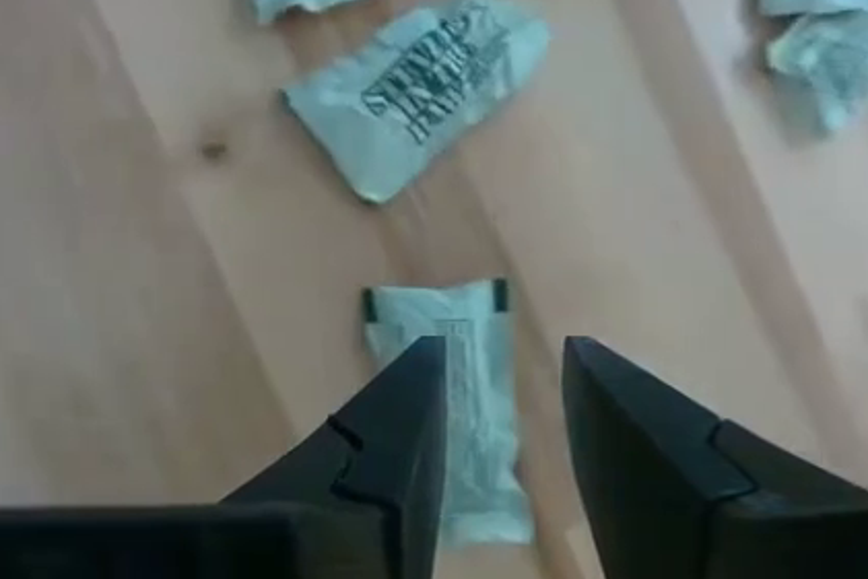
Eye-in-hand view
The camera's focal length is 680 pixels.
What distance along the pointing axis separates the jaws from the pale green paper packet near x=388, y=106?
0.049 meters
does the gripper need to shift left to line up with the pale green paper packet near x=388, y=106
yes
Using the camera on my hand, how far up or down is the pale green paper packet near x=388, y=106 from where I point?
up: 0.036 meters
